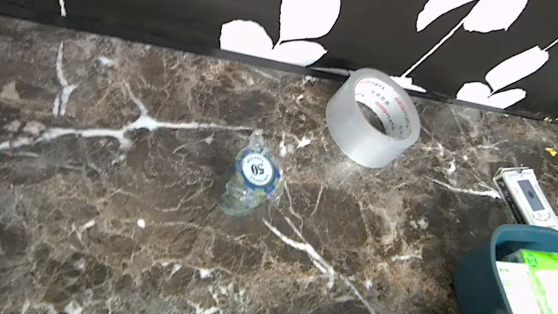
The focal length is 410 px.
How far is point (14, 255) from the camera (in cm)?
27.0
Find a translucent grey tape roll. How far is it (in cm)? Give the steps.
Location: (371, 147)
Edges: (340, 87), (403, 150)
Apparent size = sqrt((403 - 340)^2 + (150 - 87)^2) = 89 px
True size: about 9.2 cm
Distance = focal length * true size / apparent size = 410 * 9.2 / 89 = 42.4 cm
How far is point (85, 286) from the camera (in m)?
0.280
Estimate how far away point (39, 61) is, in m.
0.349
